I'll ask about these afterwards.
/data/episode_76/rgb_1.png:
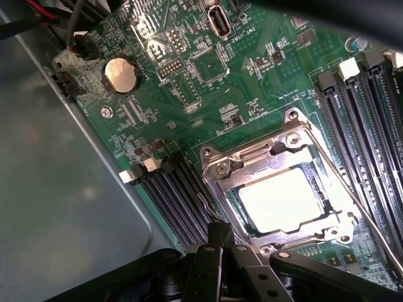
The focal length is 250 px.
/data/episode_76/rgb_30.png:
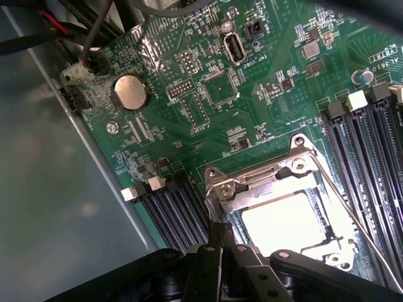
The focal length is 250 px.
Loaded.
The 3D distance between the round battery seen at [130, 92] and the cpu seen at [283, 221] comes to 123 mm.
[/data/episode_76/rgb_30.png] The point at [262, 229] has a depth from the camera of 159 mm.
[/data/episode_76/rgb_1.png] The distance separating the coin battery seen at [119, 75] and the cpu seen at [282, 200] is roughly 125 mm.
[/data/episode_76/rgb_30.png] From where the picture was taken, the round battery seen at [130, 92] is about 146 mm away.
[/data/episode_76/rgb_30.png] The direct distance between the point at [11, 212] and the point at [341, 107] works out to 155 mm.
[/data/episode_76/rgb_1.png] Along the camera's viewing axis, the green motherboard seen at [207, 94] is 146 mm out.
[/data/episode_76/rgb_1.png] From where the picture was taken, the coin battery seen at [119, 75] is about 146 mm away.
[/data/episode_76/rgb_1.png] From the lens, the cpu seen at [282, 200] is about 156 mm away.
